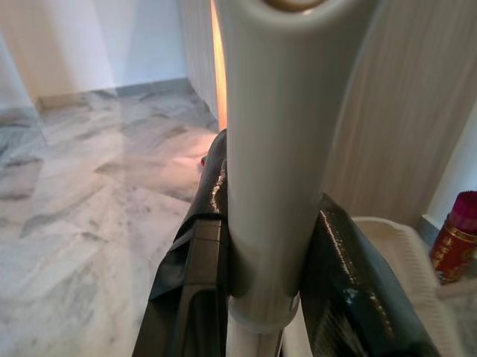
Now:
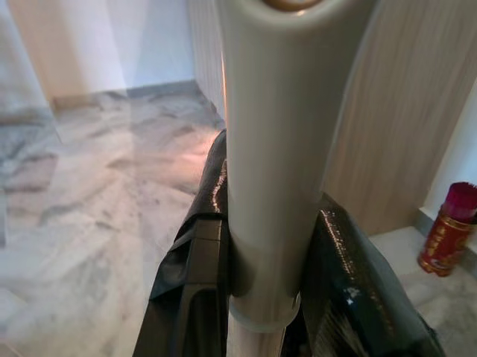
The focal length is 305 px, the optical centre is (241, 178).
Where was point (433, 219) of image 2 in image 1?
[438, 227]
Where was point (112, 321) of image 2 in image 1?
[99, 344]
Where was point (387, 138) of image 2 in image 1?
[391, 145]
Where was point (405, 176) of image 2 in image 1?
[408, 184]
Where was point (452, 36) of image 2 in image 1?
[461, 36]
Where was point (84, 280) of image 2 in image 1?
[69, 298]
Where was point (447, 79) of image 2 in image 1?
[455, 81]
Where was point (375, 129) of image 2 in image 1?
[379, 136]
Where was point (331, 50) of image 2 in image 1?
on the gripper
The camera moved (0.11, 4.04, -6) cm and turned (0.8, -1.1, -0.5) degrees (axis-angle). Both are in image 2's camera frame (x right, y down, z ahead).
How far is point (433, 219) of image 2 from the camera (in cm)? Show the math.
Same point in image 1: (438, 227)
Lens distortion: small
Without the rotation = (438, 227) rotated by (-0.8, 1.1, 0.5) degrees = (446, 234)
Disparity in y = 234 - 219 = 15 px
Pixels from centre = 234 - 178 = 56 px
Depth = (focal length · move down - pixels from centre · move ahead) / disparity = (305 · 4.04 - 56 · (-6)) / 15 = (1232.2 - (-336)) / 15 = 1568.2 / 15 = 104.5 cm
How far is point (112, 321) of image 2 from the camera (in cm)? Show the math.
Same point in image 1: (99, 344)
Lens distortion: small
Without the rotation = (99, 344) rotated by (-0.8, 1.1, 0.5) degrees = (104, 347)
Disparity in y = 347 - 321 = 26 px
Pixels from centre = 347 - 178 = 169 px
Depth = (focal length · move down - pixels from centre · move ahead) / disparity = (305 · 4.04 - 169 · (-6)) / 26 = (1232.2 - (-1014)) / 26 = 2246.2 / 26 = 86.4 cm
